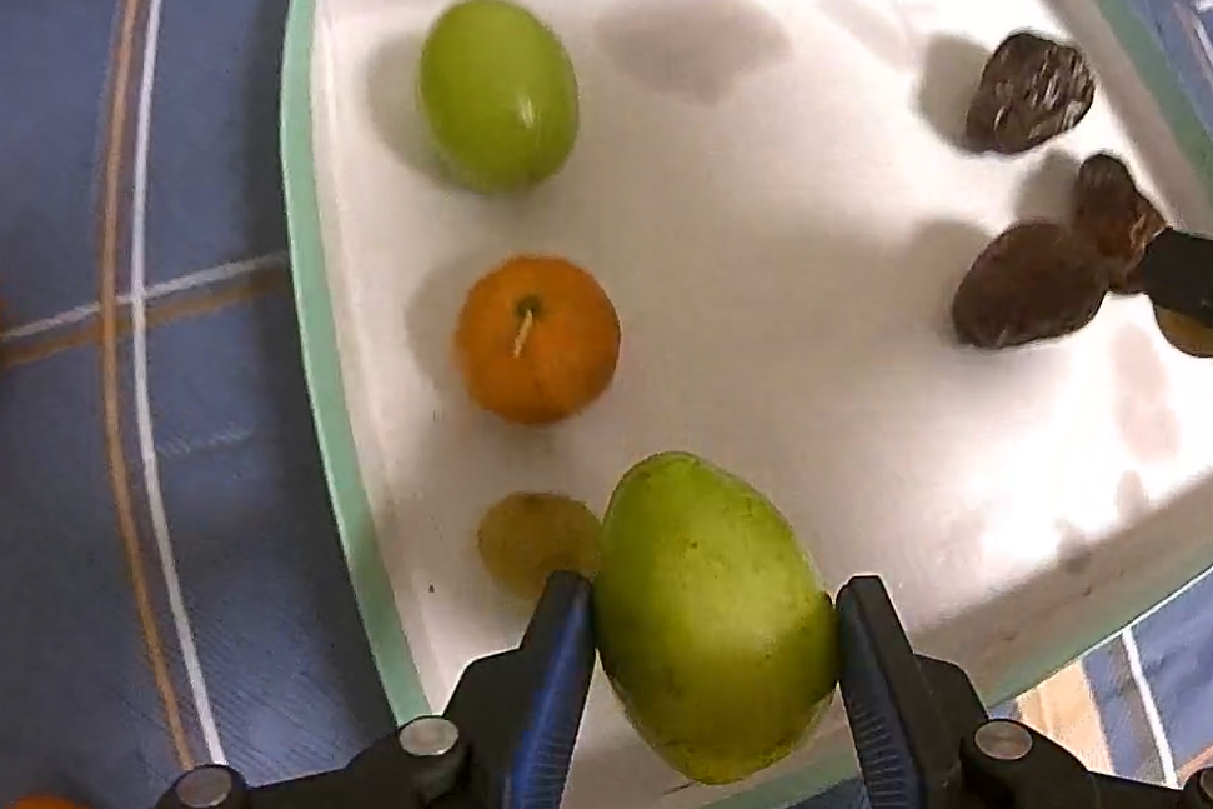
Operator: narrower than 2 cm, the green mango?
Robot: no
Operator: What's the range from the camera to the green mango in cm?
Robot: 10.3 cm
